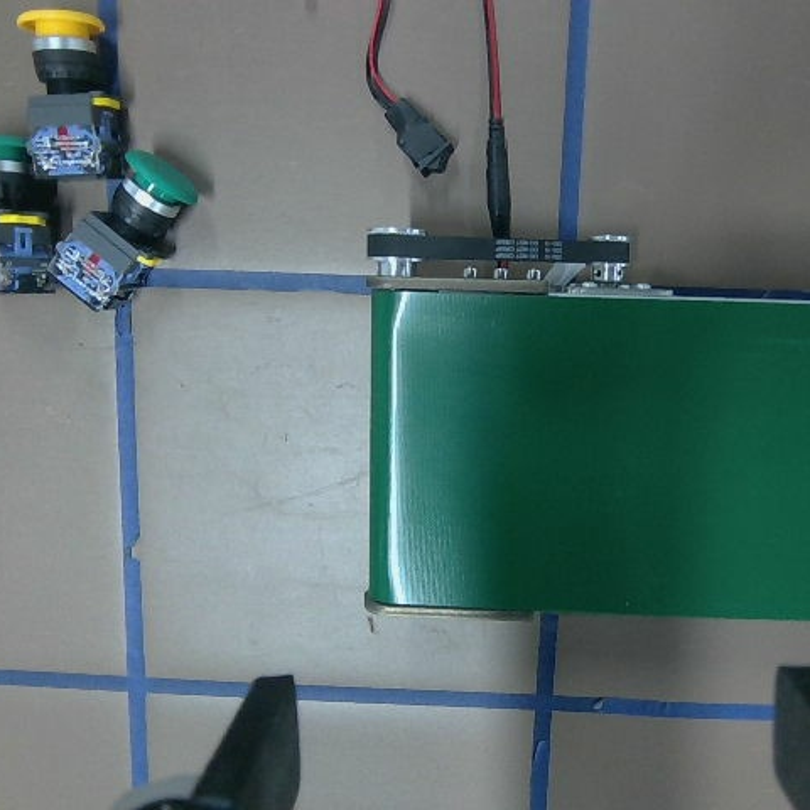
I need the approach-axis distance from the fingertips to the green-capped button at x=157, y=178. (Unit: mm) Looks like 242mm.
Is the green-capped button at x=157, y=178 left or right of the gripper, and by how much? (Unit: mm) 167mm left.
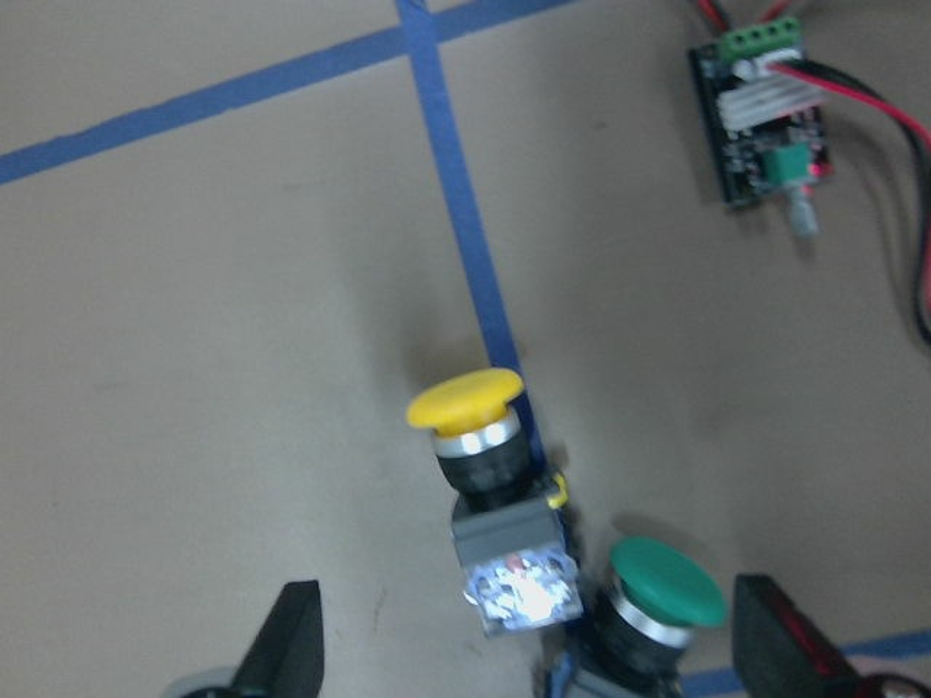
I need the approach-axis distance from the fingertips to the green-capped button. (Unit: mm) Looks like 46mm.
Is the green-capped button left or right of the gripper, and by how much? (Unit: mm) 47mm right.
